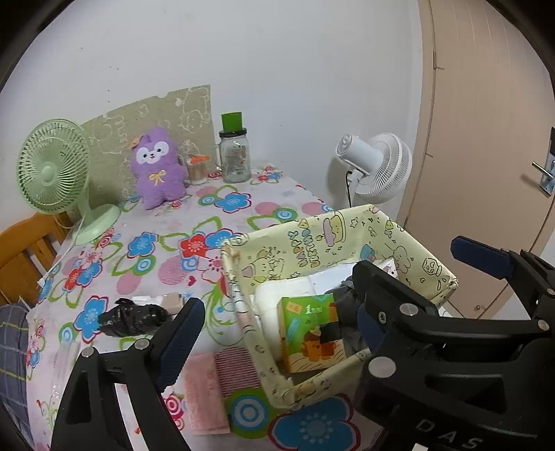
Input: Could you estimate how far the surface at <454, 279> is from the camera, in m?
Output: 0.155 metres, roughly.
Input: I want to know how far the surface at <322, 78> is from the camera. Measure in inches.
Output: Around 23.1 inches.
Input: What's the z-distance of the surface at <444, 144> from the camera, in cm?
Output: Roughly 75.6 centimetres.
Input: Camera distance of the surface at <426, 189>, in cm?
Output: It's roughly 96.9 centimetres from the lens.
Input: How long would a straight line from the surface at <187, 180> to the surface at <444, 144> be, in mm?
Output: approx 1163 millimetres
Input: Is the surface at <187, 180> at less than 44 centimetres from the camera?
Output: no
